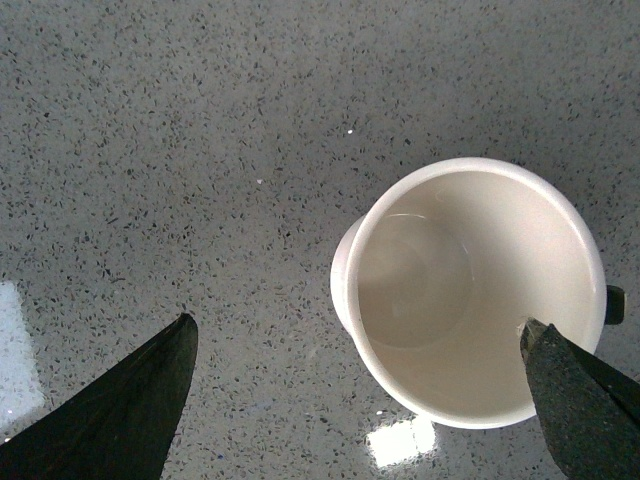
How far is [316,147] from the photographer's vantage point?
0.222m

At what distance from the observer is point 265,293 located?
8.50 inches

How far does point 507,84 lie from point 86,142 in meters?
0.241

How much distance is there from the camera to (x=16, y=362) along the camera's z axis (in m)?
0.202

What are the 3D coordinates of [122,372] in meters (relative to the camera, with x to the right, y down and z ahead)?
(-0.038, 0.024, 0.077)

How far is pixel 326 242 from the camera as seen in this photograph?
0.725ft

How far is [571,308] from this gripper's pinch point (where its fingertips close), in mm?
96

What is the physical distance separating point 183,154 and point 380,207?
0.426ft

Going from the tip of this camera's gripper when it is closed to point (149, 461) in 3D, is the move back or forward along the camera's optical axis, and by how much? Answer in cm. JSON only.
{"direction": "back", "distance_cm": 2.1}

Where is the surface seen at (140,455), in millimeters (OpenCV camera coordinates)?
(-35, 40, 77)

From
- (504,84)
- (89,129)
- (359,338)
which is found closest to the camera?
(359,338)

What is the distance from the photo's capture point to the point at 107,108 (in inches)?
8.46

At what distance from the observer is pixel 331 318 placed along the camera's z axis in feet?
0.717

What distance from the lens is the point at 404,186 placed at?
13.5 centimetres

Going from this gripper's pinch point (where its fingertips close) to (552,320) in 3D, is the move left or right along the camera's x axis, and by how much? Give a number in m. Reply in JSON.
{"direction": "right", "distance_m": 0.083}

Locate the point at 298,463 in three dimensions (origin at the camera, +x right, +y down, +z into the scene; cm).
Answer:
(-1.1, 11.5, 20.9)

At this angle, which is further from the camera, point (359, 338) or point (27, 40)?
point (27, 40)

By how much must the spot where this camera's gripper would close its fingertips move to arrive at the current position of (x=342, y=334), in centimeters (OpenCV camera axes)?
(0.4, 2.7, 11.7)

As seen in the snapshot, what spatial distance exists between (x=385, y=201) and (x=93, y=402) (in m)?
0.100

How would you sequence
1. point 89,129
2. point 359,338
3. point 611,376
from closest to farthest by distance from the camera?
point 611,376, point 359,338, point 89,129

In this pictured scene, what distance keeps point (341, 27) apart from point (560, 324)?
192 millimetres

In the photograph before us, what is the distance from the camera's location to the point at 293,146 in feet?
0.726

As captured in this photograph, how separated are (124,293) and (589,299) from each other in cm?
21.0

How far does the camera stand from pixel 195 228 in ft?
0.702

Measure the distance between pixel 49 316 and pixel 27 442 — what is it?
0.173m

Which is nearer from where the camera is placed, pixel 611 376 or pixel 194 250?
pixel 611 376
